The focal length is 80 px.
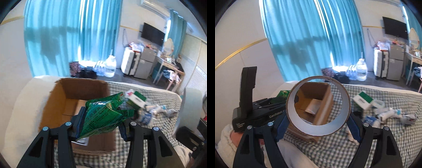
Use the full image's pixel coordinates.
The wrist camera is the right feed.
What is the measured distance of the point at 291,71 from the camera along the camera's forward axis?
3.326 feet

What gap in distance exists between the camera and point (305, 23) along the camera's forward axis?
3.313 feet

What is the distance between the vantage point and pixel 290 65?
98.4cm

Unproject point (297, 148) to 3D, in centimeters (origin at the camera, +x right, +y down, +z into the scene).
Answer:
(-9.8, 28.9, 27.9)

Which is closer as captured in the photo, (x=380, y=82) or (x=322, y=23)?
(x=380, y=82)

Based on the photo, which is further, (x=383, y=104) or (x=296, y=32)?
(x=296, y=32)

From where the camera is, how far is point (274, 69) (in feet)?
2.365

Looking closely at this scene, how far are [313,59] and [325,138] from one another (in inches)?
50.21

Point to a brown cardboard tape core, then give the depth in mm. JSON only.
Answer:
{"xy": [318, 130], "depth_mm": 101}

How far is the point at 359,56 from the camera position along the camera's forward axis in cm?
174.7

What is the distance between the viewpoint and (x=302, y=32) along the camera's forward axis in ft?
3.422

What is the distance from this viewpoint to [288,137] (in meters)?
0.339

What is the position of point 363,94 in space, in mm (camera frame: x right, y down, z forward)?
(231, 39, 361)

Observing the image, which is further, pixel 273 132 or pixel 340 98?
pixel 340 98

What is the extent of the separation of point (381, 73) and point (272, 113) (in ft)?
6.155

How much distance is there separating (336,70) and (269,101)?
1995 mm

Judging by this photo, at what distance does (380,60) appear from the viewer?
1157 millimetres

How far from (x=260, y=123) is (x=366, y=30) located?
2108 millimetres
